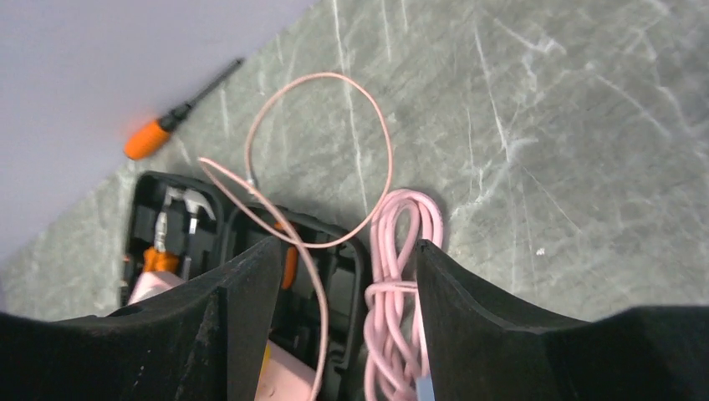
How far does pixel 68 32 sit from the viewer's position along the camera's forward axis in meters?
0.26

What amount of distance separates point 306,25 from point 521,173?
0.23 metres

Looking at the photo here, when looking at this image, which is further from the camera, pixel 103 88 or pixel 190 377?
pixel 103 88

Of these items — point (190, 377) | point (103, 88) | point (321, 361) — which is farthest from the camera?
point (103, 88)

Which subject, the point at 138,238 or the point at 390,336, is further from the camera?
the point at 138,238

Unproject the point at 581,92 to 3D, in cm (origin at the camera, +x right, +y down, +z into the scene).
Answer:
(14.5, -7.0, 23.7)

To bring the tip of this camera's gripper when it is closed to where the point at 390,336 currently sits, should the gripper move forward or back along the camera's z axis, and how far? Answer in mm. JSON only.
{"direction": "forward", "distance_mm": 125}

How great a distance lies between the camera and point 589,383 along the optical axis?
1.60 inches

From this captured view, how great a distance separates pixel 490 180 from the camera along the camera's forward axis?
265 millimetres

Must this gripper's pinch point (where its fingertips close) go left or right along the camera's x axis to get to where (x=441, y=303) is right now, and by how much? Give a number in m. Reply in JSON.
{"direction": "right", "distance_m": 0.027}

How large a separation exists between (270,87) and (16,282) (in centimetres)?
61.9

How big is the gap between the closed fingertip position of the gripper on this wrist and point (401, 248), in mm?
148

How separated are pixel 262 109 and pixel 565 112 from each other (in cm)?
26.3

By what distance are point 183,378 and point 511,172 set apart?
0.795 ft

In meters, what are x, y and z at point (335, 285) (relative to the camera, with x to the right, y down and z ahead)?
(-0.021, 0.071, 0.298)

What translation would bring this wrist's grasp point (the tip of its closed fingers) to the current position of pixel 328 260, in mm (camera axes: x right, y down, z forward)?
(-21, 33, 155)

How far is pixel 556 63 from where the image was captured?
242 millimetres

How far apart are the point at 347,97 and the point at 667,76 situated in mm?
221

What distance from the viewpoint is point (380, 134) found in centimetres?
30.2

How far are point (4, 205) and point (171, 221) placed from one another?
0.25 meters

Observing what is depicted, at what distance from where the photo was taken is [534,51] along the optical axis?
0.814 ft

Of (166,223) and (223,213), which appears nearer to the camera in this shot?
(223,213)

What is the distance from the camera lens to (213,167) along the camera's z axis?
39.3 cm

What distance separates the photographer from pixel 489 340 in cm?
6.2

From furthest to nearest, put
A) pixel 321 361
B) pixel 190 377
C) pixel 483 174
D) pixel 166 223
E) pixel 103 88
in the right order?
1. pixel 166 223
2. pixel 103 88
3. pixel 321 361
4. pixel 483 174
5. pixel 190 377

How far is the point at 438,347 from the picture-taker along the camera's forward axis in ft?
0.33

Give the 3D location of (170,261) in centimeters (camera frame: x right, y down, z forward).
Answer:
(-20.6, 6.7, 39.1)
